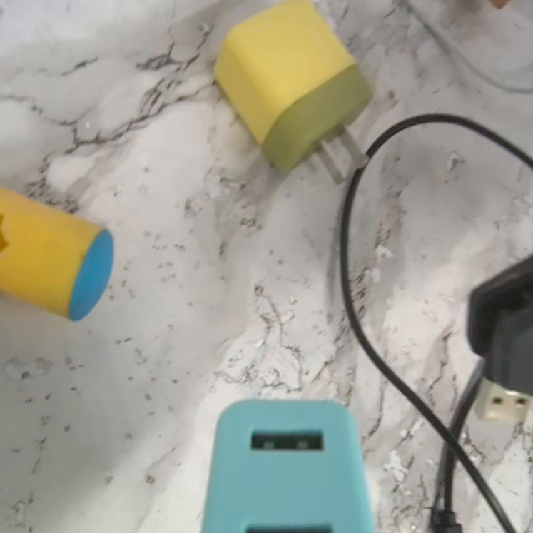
In terms of distance from the viewer, the yellow charger located at column 287, row 78 is, compared with the teal two-port charger located at column 287, row 526, farther.
Toward the yellow charger located at column 287, row 78, the teal two-port charger located at column 287, row 526 must move in the image in this vertical direction: up.
